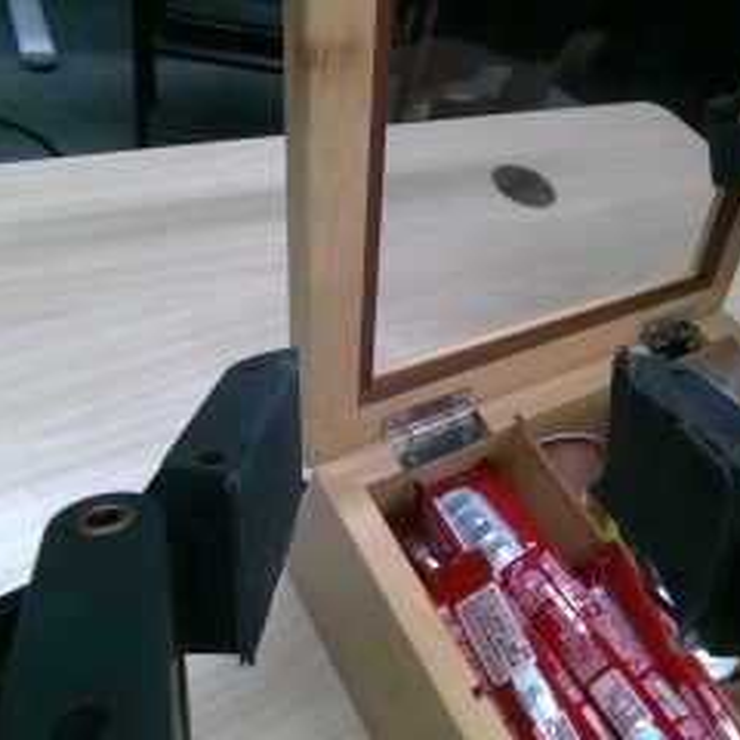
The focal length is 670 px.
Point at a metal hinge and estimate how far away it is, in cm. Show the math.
Location: (436, 427)
Opposite edges: (421, 405), (442, 454)
Span in pixels = sqrt((442 - 421)^2 + (454 - 405)^2) = 53 px
Physical span ≈ 1.8 cm
Distance = focal length * physical span / span in pixels = 670 * 1.8 / 53 = 22.8 cm
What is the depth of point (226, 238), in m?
0.371
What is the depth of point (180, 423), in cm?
29.1
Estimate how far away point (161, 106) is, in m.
1.468
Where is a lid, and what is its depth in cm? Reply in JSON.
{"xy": [516, 226], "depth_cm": 23.0}
